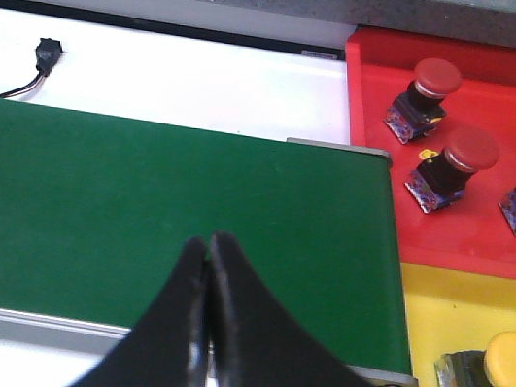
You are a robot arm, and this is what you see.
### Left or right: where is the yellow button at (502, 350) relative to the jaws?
Hmm, right.

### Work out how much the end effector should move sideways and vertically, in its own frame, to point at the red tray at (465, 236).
To center the red tray at (465, 236) on the tool axis, the gripper moves 20.7 centimeters to the right and 13.8 centimeters down.

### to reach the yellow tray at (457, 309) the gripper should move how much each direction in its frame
Go 18.2 centimeters to the right, 16.9 centimeters down and 19.4 centimeters forward.

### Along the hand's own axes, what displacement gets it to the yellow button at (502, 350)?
The TCP reaches the yellow button at (502, 350) after a tool-frame translation of 16.1 centimeters to the right, 13.0 centimeters down and 11.3 centimeters forward.

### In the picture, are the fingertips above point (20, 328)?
Yes.

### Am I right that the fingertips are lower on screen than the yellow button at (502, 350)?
No.

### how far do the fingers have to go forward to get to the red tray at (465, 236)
24.3 centimeters.

